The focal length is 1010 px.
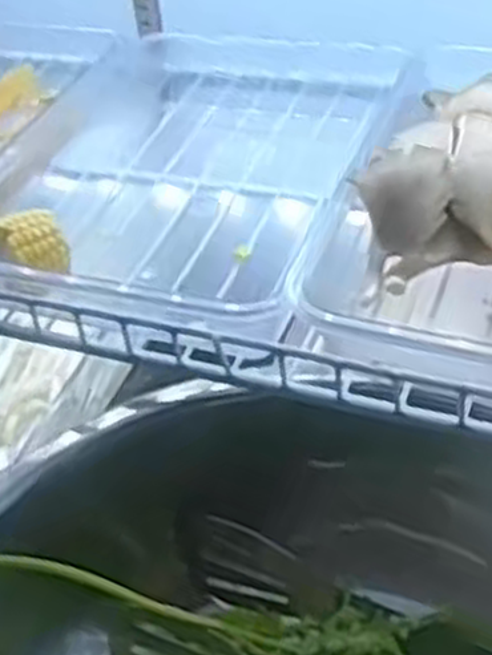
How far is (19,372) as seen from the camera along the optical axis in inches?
31.38

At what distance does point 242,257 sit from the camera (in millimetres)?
568

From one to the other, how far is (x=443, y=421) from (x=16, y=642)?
0.724 ft

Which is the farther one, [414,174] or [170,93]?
[170,93]

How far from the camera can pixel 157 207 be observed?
2.032 ft

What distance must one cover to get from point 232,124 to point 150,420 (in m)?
0.252

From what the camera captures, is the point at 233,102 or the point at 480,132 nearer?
the point at 480,132

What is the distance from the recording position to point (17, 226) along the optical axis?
535mm

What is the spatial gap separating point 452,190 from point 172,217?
6.91 inches

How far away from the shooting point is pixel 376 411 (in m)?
0.475

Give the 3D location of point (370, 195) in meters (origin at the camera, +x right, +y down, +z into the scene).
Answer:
(0.062, -0.066, 0.506)

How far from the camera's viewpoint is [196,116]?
2.308ft

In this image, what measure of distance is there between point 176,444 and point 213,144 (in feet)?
0.752

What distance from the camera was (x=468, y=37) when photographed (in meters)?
0.785

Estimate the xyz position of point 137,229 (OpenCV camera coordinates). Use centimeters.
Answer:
(-6.4, -5.8, 59.8)

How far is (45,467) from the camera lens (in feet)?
1.606

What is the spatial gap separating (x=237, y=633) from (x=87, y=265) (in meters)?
0.218

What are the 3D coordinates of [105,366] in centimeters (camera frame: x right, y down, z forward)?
(-10.6, 2.8, 77.1)

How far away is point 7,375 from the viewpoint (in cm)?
79.4

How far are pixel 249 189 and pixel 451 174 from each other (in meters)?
0.150
